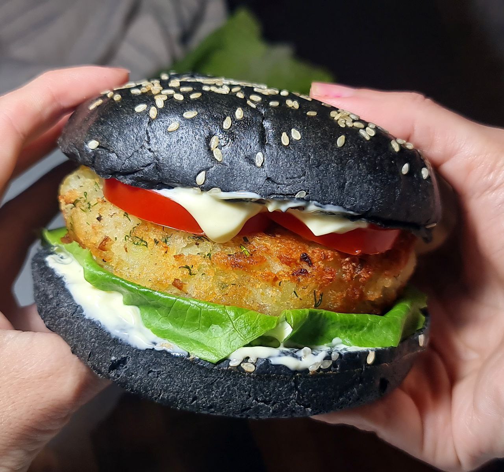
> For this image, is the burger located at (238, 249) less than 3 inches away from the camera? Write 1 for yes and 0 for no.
0
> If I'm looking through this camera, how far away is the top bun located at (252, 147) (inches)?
6.6 inches
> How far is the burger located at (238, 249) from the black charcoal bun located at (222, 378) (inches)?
1.4 inches
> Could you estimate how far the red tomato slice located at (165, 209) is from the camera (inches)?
7.1 inches
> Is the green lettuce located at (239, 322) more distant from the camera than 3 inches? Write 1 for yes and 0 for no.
1
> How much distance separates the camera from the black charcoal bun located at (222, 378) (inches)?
6.9 inches
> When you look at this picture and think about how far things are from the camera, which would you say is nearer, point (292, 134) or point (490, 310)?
point (292, 134)
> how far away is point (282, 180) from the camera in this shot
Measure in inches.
6.6 inches
